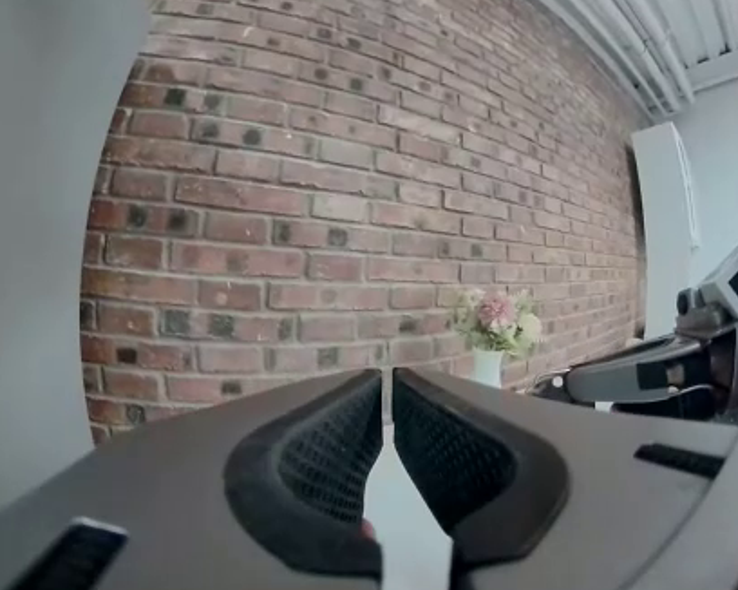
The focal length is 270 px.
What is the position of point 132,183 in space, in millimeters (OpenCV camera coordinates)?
(-433, -178, 387)

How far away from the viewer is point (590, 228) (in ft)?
3.140

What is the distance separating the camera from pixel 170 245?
430mm

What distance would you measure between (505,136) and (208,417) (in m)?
0.955

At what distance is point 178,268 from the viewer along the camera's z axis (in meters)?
0.441

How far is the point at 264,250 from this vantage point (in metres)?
0.493

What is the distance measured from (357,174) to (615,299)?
143.6 cm

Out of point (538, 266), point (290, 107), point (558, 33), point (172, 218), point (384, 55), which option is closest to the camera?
point (172, 218)

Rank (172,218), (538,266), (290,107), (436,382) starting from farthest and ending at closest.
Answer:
1. (538,266)
2. (290,107)
3. (172,218)
4. (436,382)

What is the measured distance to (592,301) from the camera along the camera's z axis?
0.993m

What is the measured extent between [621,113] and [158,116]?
2458 millimetres

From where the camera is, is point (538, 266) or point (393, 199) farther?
point (538, 266)

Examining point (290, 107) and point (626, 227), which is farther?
point (626, 227)

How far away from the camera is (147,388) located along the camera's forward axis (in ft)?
1.448

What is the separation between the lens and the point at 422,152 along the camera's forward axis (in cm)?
59.7

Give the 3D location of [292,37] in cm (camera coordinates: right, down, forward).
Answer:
(-18.8, -57.0, 44.2)

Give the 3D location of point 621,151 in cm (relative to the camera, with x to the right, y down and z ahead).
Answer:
(155.5, -80.7, 113.8)

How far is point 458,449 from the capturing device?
73 mm

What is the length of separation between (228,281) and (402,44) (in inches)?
28.97

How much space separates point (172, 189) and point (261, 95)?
10.13 inches

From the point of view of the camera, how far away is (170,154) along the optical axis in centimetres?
40.4

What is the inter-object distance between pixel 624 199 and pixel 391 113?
1.547m

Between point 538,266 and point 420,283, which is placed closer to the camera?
point 420,283
